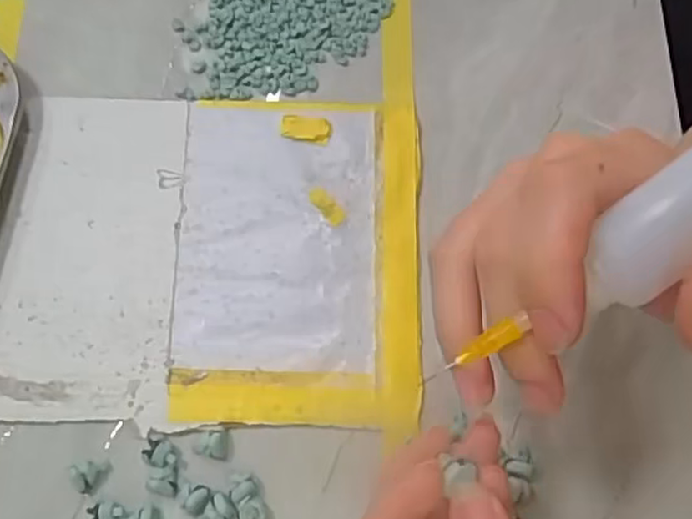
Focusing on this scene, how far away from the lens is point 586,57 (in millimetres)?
352

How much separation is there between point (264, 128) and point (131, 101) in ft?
0.22

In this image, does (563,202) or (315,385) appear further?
(315,385)

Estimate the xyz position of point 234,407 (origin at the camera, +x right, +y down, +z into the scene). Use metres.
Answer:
(-0.047, 0.062, 0.272)

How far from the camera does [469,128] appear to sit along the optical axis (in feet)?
1.08

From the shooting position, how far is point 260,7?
340mm

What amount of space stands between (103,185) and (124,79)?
59mm

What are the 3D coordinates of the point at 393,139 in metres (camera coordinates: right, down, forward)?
(0.022, -0.058, 0.319)

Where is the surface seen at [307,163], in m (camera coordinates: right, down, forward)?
(-0.019, -0.046, 0.310)

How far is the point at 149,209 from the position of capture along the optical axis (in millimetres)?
300

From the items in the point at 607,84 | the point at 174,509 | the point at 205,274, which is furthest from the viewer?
the point at 607,84

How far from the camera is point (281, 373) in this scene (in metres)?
0.28

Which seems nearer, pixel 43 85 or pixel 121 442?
pixel 121 442

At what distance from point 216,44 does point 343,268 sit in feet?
0.45

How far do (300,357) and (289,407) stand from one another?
2.2 cm

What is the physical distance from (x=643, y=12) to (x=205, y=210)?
258 mm

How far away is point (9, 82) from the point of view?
0.30 m

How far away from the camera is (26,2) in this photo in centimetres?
33.3

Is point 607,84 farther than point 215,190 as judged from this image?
Yes

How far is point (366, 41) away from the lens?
33.9 centimetres

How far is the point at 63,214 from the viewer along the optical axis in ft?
0.97

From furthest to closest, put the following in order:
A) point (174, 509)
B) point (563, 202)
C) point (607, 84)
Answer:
point (607, 84), point (174, 509), point (563, 202)

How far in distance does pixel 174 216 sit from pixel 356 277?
0.09 meters
